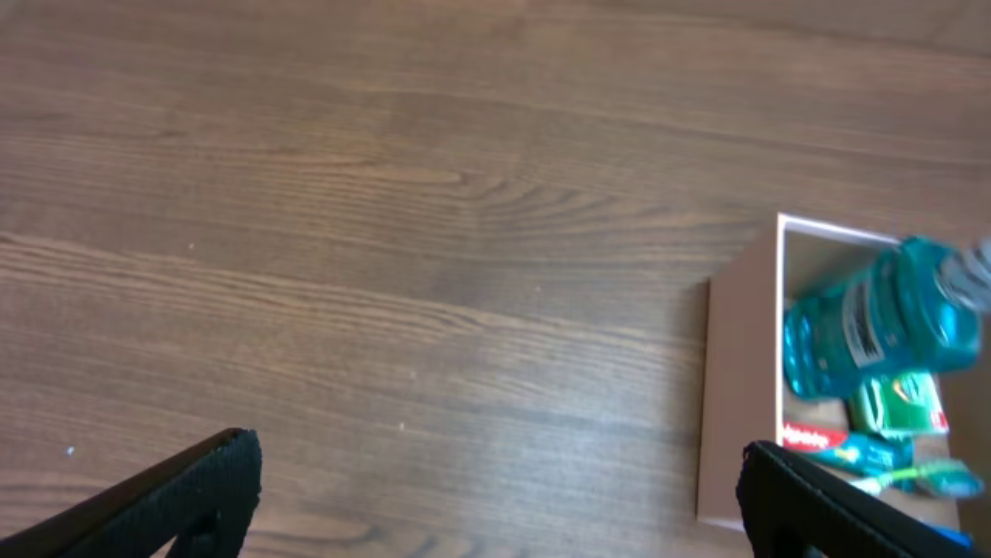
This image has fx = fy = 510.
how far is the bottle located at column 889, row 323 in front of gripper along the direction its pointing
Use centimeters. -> I'd say 17.2 centimeters.
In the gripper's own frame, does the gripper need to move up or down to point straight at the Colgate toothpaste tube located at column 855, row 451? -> Move the gripper down.
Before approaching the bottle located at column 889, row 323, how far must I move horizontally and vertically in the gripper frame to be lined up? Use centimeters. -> Go 22.2 centimeters right and 7.3 centimeters down.
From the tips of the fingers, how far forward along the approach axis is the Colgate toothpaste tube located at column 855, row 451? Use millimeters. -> 187 millimeters ahead.
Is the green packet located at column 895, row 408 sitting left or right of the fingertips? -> Right, judging by the image.
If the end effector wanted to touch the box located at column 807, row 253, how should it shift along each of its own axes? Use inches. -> The gripper should go 8.4 inches right, 2.4 inches down and 9.6 inches forward.
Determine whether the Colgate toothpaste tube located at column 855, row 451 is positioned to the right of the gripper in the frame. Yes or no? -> yes
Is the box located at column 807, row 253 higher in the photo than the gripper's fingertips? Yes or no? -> Yes.
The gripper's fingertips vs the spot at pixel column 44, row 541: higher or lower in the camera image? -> The gripper's fingertips are higher in the camera image.
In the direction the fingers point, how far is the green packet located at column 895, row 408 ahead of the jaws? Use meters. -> The green packet located at column 895, row 408 is 0.202 meters ahead.
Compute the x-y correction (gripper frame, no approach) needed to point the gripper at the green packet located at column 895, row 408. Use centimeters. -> Move 27.9 centimeters right and 16.1 centimeters down.
